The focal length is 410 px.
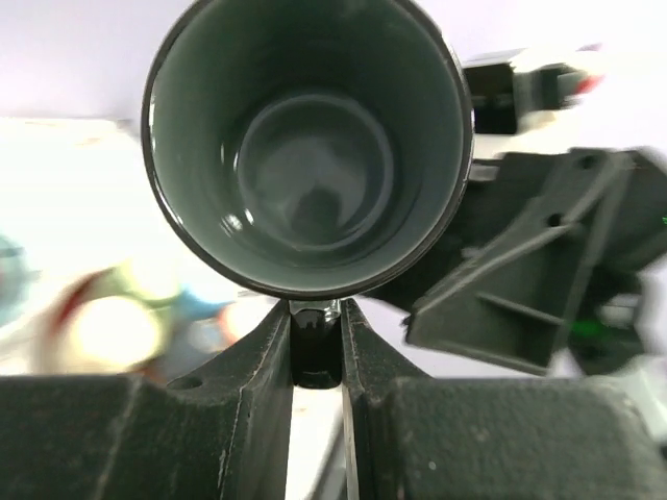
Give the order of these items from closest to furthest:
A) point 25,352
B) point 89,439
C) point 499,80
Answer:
point 89,439 < point 499,80 < point 25,352

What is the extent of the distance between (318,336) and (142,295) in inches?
17.08

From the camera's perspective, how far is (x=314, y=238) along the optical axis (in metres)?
0.16

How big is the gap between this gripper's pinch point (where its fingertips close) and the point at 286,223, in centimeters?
3.6

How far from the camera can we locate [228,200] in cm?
15.1

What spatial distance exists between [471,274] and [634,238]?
146mm

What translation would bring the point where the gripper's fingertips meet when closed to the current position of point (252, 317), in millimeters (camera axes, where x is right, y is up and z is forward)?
(-111, -69, 425)

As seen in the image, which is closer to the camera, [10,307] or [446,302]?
[446,302]

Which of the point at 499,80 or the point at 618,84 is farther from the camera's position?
the point at 618,84

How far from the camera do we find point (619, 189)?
176mm

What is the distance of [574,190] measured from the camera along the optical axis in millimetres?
172

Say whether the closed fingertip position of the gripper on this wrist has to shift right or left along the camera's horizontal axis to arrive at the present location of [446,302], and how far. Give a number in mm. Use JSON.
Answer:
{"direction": "right", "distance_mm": 45}

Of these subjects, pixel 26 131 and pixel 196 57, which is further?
pixel 26 131

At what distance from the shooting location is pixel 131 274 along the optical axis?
478 mm

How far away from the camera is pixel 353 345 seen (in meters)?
0.10

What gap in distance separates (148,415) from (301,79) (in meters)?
0.14

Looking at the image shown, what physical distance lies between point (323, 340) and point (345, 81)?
9.8 centimetres

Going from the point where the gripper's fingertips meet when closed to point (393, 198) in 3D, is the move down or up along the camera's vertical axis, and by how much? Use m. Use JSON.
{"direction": "up", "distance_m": 0.040}

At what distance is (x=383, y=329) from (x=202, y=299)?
392 mm

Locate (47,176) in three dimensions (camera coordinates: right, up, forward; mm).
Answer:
(-413, 112, 577)

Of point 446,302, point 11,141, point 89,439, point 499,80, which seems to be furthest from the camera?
point 11,141

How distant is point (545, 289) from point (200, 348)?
424mm

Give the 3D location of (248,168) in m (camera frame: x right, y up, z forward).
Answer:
(-0.035, 0.034, 0.161)

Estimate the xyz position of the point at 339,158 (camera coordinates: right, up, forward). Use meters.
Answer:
(0.001, 0.038, 0.161)

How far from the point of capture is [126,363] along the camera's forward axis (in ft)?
1.35

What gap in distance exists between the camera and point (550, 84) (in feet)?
0.69

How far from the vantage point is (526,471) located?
0.03 m
